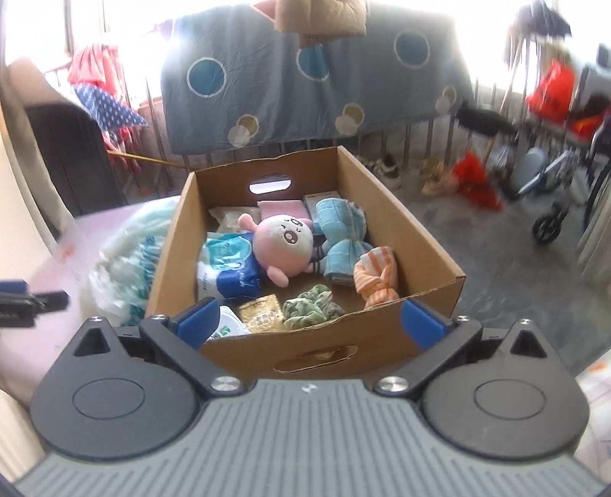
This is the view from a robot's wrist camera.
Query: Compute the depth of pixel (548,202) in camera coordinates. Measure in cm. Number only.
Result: 125.9
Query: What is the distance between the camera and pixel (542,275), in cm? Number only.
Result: 86.8
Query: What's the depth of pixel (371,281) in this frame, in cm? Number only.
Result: 33.9
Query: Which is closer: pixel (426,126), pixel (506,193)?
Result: pixel (506,193)
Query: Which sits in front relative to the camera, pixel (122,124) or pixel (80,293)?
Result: pixel (80,293)
